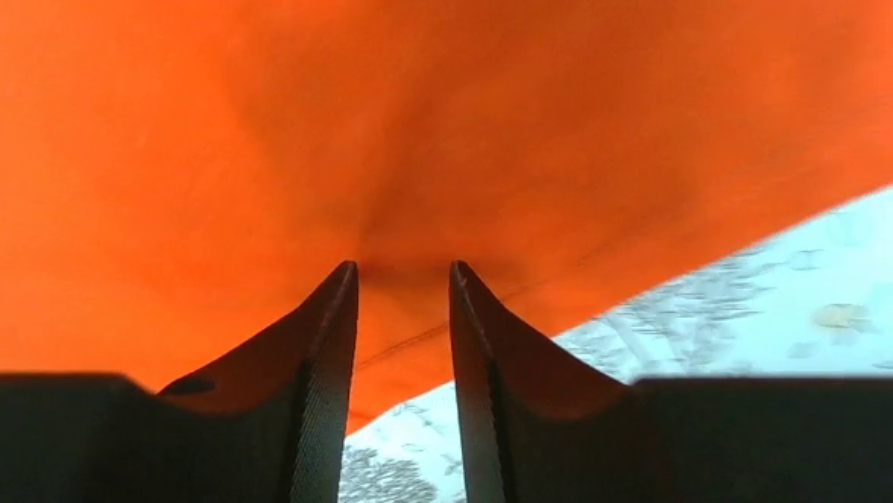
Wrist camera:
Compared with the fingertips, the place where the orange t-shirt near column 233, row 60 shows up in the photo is higher.
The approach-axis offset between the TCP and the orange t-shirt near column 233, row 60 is 2.9 centimetres.
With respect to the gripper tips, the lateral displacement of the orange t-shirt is 3.8 centimetres to the left.
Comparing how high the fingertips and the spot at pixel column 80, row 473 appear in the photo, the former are higher.
